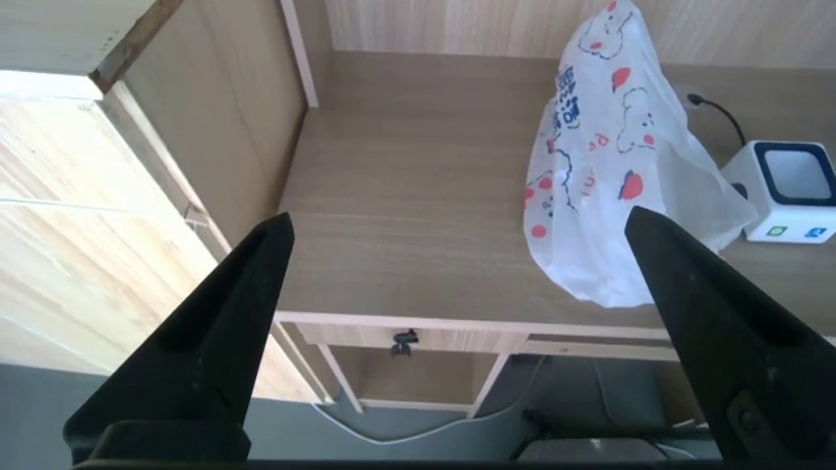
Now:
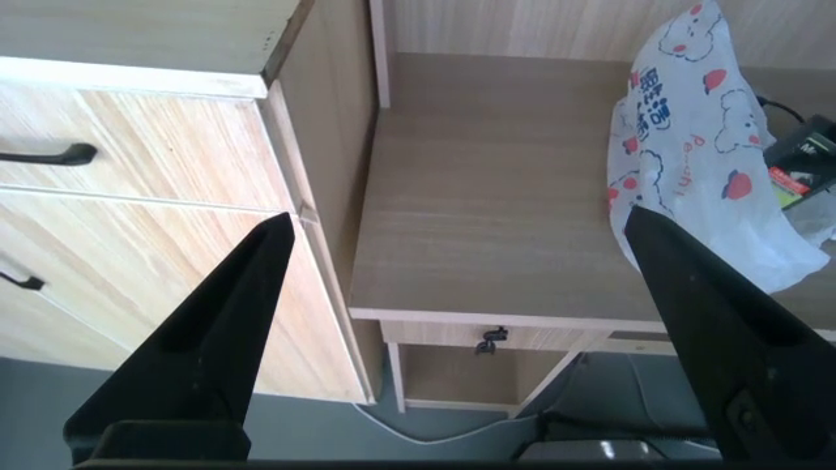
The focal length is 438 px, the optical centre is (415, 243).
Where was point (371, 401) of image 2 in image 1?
[328, 400]
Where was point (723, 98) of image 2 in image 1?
[625, 97]
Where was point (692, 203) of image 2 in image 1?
[594, 203]
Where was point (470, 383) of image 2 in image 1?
[426, 383]
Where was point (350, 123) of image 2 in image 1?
[261, 123]
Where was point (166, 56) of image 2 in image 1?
out of view
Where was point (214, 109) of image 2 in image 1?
[58, 110]
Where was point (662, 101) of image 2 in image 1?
[574, 99]
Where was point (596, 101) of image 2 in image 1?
[530, 99]
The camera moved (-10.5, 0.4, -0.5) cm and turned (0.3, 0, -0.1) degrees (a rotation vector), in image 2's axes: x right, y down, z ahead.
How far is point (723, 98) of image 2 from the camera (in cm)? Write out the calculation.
In image 1: (625, 97)
Lens distortion: small
Corrected for the turn = (625, 97) rotated by (-0.3, 0, 0.1) degrees = (625, 100)
Shift in x = 625 − 723 = -98 px
Pixels from centre = 625 − 415 = 210 px
Depth = (focal length × move right − pixels from centre × move ahead) / shift = (438 × (-10.5) − 210 × (-0.5)) / (-98) = (-4599 − (-105)) / (-98) = -4494 / (-98) = 45.9 cm
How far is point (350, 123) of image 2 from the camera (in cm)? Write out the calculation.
In image 1: (261, 123)
Lens distortion: small
Corrected for the turn = (261, 123) rotated by (-0.3, 0, 0.1) degrees = (261, 125)
Shift in x = 261 − 350 = -89 px
Pixels from centre = 261 − 415 = -154 px
Depth = (focal length × move right − pixels from centre × move ahead) / shift = (438 × (-10.5) − (-154) × (-0.5)) / (-89) = (-4599 − 77) / (-89) = -4676 / (-89) = 52.5 cm
